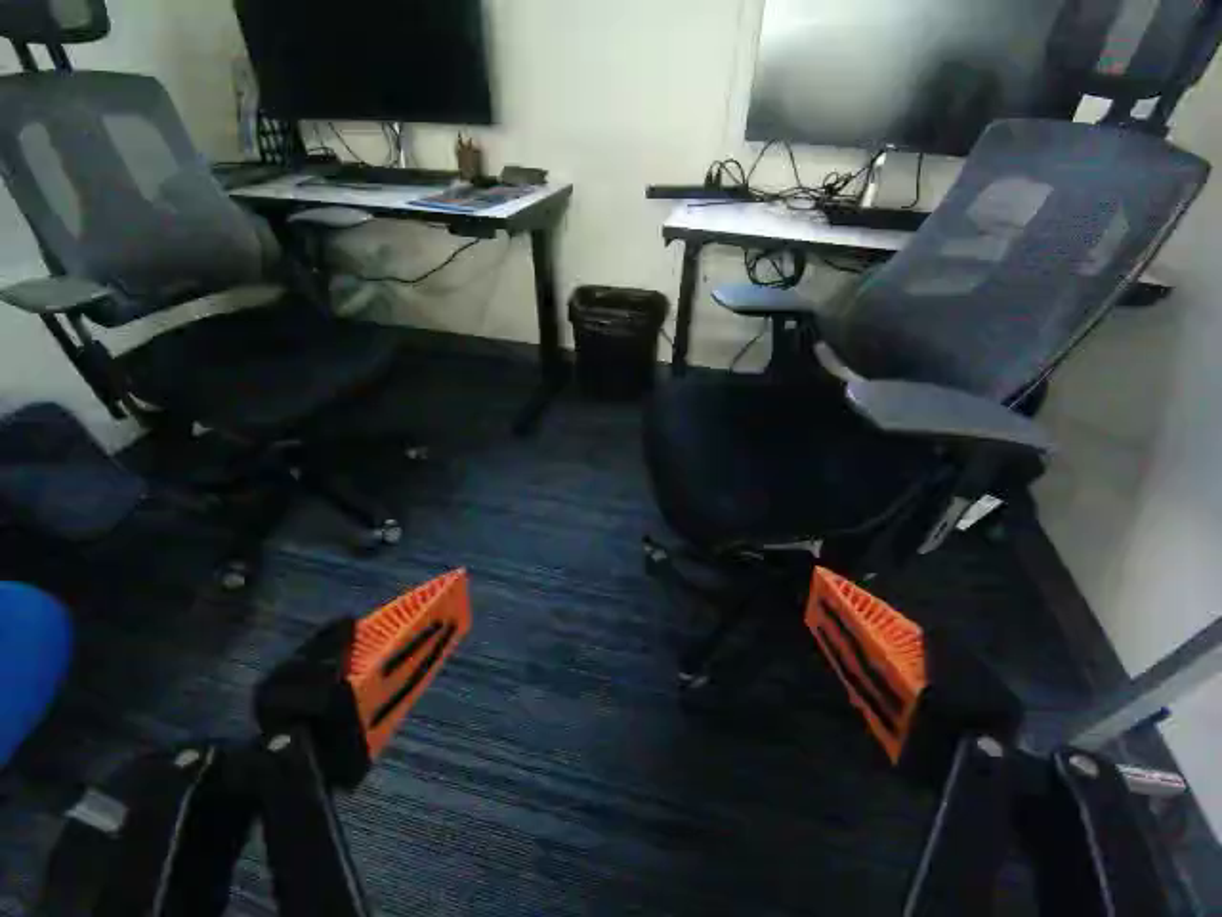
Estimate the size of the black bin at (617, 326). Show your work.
True size ≈ 43.4 cm
Endpoints: (617, 287), (617, 398)
Size in the image = 398 - 287 = 111 px
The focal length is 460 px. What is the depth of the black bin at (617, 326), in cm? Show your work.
Distance from the camera = focal length · true size / size in the image = 460 · 43.4 / 111 = 179.9 cm
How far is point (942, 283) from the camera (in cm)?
73.2
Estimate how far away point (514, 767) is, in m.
0.89
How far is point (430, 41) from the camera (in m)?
1.32
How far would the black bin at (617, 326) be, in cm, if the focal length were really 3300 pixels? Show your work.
Distance from the camera = focal length · true size / size in the image = 3300 · 43.4 / 111 = 1290.3 cm
